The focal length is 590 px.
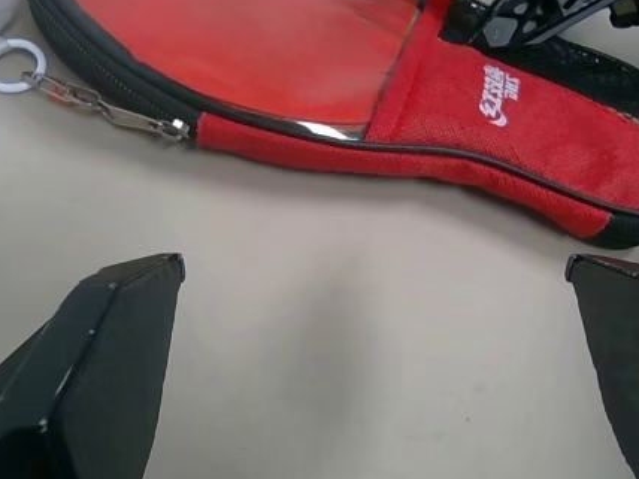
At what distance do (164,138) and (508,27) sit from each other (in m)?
0.145

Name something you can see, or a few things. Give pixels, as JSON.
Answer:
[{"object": "ring", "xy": [9, 60]}, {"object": "table tennis paddle", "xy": [224, 3]}]

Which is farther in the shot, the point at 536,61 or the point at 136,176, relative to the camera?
the point at 536,61

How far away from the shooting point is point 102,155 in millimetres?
167

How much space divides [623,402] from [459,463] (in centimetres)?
7.2

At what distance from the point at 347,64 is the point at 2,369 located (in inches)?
6.48

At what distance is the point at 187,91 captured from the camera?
164 mm

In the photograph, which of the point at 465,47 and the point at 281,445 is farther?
the point at 465,47

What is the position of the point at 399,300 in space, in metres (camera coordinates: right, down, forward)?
(0.023, 0.018, 0.172)

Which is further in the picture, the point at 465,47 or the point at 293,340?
the point at 465,47

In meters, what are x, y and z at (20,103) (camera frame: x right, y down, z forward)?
(-0.086, -0.039, 0.169)

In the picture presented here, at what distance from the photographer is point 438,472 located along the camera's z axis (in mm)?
146

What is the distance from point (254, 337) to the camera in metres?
0.151

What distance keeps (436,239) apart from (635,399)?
0.111 meters

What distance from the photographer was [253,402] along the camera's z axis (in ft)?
0.462

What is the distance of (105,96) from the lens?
17.2 centimetres

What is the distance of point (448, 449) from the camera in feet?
0.491

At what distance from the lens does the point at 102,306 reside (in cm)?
7.2
